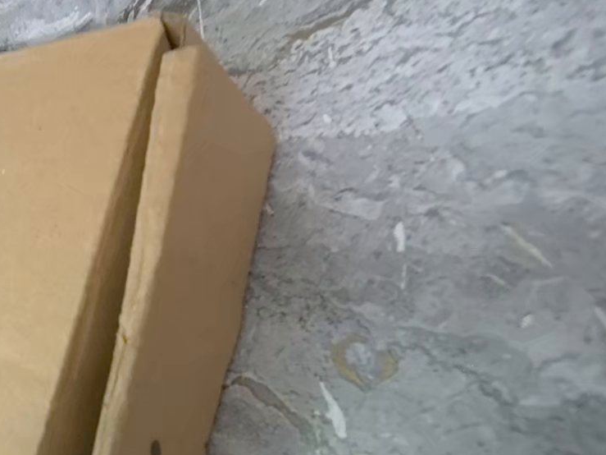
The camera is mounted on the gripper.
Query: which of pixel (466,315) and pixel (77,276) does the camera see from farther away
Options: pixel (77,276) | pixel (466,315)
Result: pixel (466,315)
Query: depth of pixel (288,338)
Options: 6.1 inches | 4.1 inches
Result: 6.1 inches
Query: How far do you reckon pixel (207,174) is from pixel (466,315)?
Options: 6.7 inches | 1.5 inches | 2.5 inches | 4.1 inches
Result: 2.5 inches
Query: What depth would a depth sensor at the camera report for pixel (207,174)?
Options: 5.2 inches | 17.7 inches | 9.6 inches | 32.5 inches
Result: 5.2 inches
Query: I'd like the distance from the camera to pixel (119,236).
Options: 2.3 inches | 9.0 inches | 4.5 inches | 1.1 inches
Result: 4.5 inches
